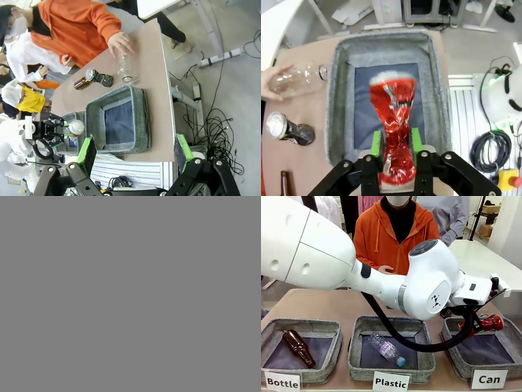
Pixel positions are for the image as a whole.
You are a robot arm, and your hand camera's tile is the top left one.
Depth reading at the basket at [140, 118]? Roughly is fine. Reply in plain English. Approximately 0.48 m.
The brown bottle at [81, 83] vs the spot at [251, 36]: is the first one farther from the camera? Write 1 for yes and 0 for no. 0
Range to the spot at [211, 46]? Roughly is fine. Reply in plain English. I'd estimate 1.28 m.
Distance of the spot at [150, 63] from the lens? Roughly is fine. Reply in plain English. It's roughly 0.57 m from the lens.
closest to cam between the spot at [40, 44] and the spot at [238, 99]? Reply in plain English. The spot at [40, 44] sits closer.
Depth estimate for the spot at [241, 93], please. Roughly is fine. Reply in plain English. About 1.02 m from the camera.
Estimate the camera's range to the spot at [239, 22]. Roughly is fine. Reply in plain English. It's about 1.08 m away.
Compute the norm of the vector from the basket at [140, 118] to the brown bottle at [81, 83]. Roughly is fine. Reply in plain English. Roughly 0.52 m in a straight line.
